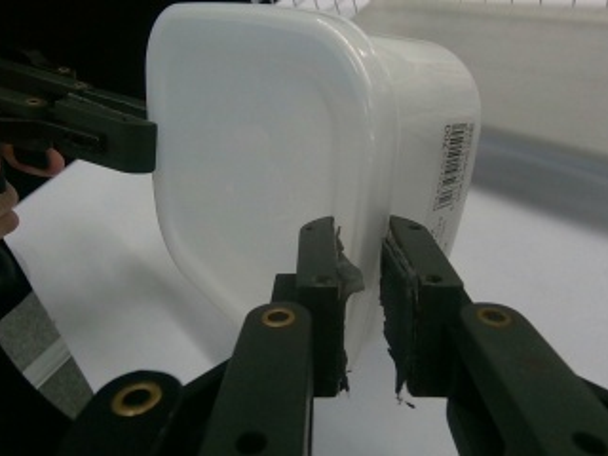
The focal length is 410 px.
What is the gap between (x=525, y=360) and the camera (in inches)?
2.29

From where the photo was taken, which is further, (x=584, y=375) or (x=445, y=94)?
(x=584, y=375)

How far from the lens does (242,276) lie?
0.599 feet

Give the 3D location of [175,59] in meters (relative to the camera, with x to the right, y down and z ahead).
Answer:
(-0.053, -0.069, 0.172)

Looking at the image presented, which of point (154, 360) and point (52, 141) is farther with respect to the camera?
point (154, 360)

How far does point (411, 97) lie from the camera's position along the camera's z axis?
0.370ft

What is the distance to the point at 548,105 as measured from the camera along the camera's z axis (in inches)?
10.62

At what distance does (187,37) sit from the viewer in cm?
16.4

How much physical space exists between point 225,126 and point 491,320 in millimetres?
127

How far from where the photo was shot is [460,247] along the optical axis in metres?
0.25

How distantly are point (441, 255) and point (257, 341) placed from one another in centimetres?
4.3

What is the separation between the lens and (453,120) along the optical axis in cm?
13.3

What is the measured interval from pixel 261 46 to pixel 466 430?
0.12 m

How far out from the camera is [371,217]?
4.20 inches

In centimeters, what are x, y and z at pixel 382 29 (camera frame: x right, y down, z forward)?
(7.9, -19.7, 40.4)

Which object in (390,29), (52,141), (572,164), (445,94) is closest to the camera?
(445,94)

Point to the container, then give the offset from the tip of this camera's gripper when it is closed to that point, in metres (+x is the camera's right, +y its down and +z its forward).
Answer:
(255, 143), offset (-0.032, -0.038, 0.041)

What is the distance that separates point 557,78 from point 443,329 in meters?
0.28
